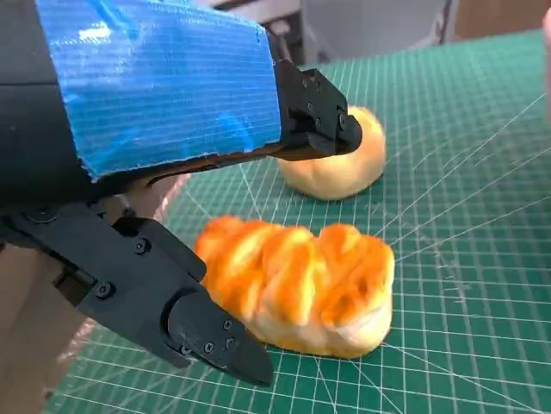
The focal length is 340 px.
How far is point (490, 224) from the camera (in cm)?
19.4
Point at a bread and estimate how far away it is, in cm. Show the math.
Position in the image: (336, 177)
Endpoints: (298, 191), (382, 130)
Size in pixels = √((382 − 298)² + (191 − 130)²) = 104 px
Real size ≈ 7.1 cm
Distance from the camera = focal length × real size / size in pixels = 340 × 7.1 / 104 = 23.2 cm
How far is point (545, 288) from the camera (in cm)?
16.0
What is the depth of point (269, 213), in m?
0.247
